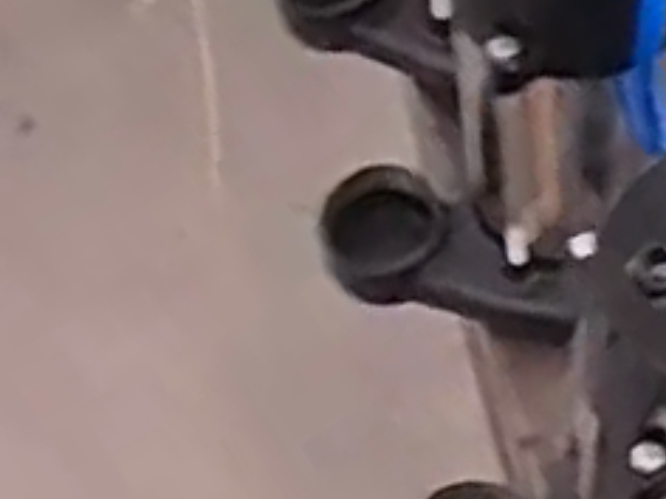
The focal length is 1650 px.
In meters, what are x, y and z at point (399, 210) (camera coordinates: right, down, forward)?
(0.030, -0.018, 0.733)

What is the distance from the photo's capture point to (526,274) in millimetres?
699

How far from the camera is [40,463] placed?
67.43 inches

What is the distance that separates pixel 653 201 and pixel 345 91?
4.000 feet

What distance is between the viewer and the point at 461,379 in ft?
5.25

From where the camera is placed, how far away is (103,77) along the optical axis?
1.86m

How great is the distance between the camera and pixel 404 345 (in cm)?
163.8

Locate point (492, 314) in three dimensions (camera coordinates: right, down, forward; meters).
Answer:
(0.069, 0.028, 0.712)

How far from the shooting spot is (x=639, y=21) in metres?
0.54

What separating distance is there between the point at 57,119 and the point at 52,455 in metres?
0.40

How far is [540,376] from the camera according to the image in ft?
2.37

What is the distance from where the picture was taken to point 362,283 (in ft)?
2.35

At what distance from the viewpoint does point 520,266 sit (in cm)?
69.7

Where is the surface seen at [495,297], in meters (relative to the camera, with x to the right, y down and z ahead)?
(0.070, 0.021, 0.707)
